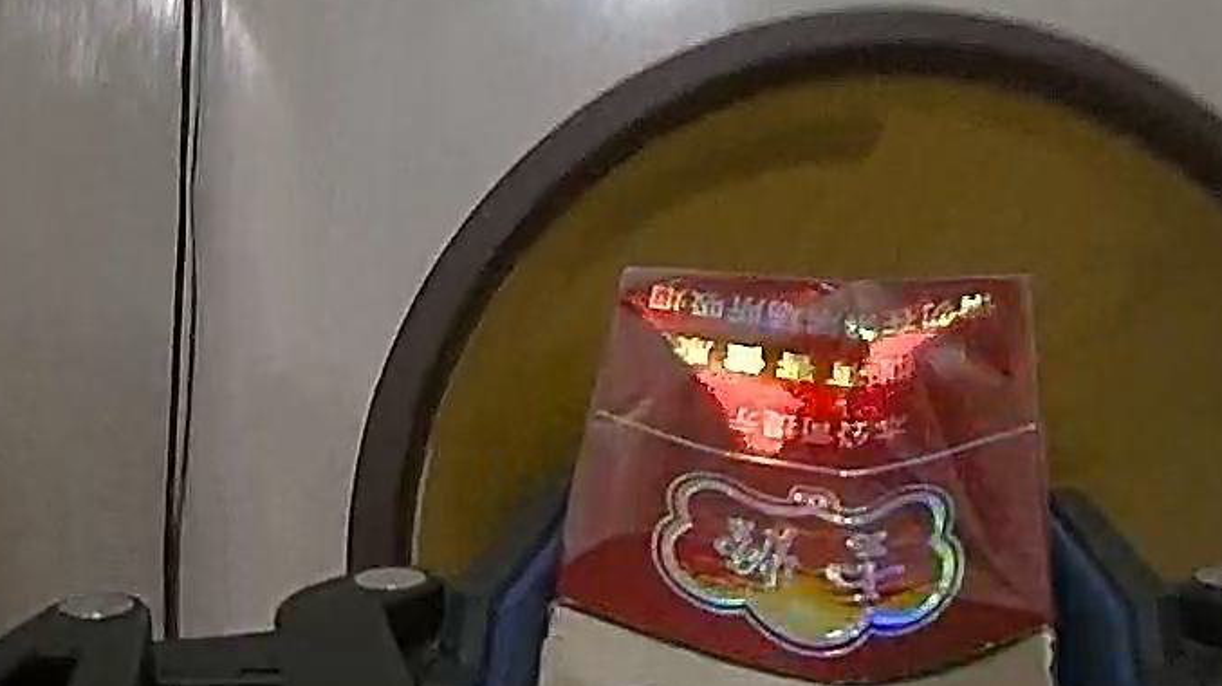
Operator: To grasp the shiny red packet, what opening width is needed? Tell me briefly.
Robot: Approximately 45mm.
